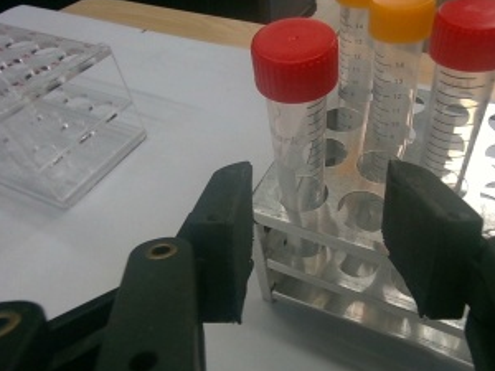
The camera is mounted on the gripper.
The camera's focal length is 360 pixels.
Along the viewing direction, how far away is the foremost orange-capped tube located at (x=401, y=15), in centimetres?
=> Close to 11.0 centimetres.
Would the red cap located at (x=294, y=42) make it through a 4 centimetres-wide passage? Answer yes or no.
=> Yes.
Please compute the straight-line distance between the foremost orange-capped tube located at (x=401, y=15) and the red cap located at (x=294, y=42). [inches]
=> Close to 1.9 inches.
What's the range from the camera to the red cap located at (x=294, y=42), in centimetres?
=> That's 8.3 centimetres.
